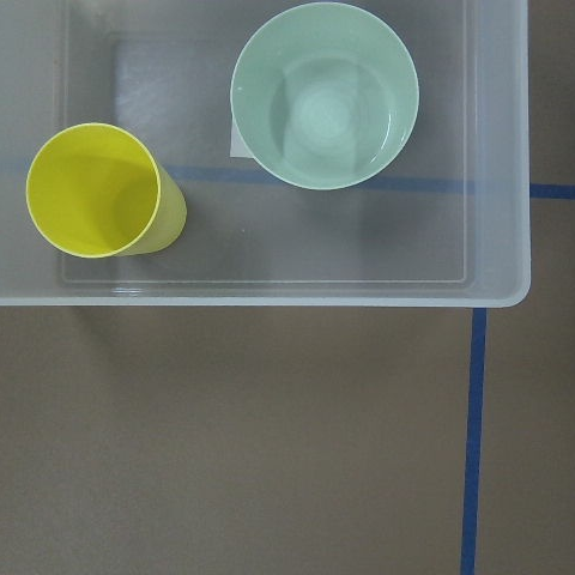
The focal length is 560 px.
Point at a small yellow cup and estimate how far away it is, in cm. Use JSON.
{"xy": [102, 200], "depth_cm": 37.4}
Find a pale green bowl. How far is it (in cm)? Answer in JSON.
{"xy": [326, 78], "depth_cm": 39.6}
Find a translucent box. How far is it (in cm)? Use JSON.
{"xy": [433, 232], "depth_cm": 39.4}
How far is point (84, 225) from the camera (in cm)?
35.7
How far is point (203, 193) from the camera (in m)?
0.396
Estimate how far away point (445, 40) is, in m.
0.397
